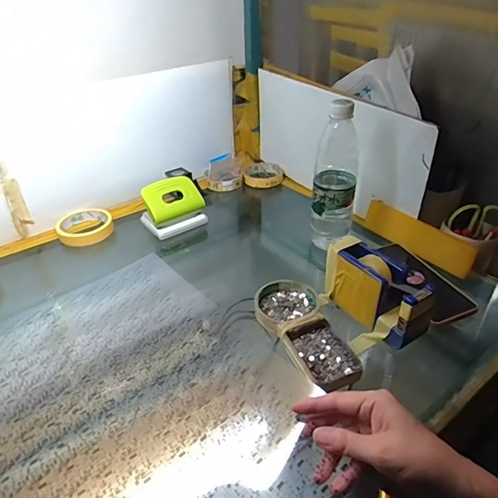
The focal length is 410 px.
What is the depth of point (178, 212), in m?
0.69
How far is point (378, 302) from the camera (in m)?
0.47
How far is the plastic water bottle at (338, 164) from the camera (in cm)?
61.2
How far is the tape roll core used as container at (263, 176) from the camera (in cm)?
89.1
